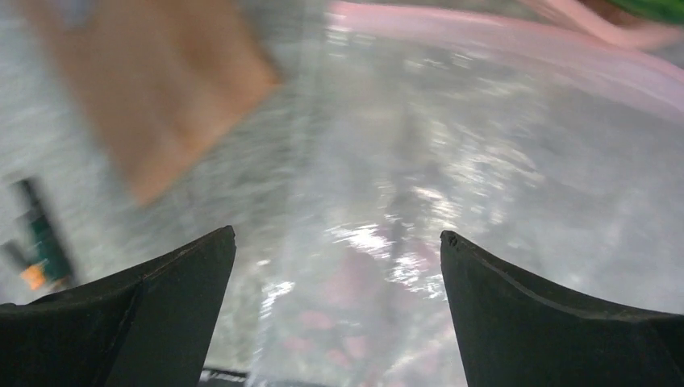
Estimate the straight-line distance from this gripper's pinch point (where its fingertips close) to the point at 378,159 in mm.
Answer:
126

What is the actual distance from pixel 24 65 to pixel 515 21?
1.699 feet

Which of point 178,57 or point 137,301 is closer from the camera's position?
point 137,301

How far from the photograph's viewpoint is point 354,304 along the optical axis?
1.010 feet

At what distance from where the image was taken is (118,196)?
1.306 feet

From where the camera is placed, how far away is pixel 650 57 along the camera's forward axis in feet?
0.62

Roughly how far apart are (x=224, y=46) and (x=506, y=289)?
0.28 metres

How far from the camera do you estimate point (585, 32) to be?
0.20 meters

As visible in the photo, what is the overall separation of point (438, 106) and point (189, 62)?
21.1cm

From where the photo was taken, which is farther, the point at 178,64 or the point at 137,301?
the point at 178,64

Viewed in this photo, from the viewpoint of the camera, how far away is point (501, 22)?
0.21 m

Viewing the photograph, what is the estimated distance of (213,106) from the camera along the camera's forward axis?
0.975ft

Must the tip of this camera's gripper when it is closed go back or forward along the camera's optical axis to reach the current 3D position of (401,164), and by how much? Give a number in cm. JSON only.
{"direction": "forward", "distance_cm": 10.9}

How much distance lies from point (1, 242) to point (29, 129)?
0.24 metres

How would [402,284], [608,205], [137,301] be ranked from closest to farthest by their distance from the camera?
[137,301] < [608,205] < [402,284]

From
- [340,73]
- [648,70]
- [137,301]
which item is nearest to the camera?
[137,301]

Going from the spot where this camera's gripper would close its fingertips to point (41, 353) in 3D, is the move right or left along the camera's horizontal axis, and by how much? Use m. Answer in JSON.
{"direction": "left", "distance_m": 0.045}

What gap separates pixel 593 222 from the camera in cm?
21.9

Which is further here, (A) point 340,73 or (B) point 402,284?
(B) point 402,284

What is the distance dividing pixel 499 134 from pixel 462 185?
42 mm

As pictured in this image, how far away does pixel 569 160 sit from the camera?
21.5cm

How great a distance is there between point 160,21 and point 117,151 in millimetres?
146

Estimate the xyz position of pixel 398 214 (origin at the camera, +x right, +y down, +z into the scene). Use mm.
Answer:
(39, 17, 269)

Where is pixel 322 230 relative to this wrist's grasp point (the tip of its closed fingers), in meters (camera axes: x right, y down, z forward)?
(-0.017, 0.015, 0.151)

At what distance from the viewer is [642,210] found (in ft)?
0.68

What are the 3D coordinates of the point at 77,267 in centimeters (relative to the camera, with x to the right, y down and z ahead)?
(-37.0, 10.3, 47.3)

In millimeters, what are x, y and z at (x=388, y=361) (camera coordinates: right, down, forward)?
(36, 151, 310)
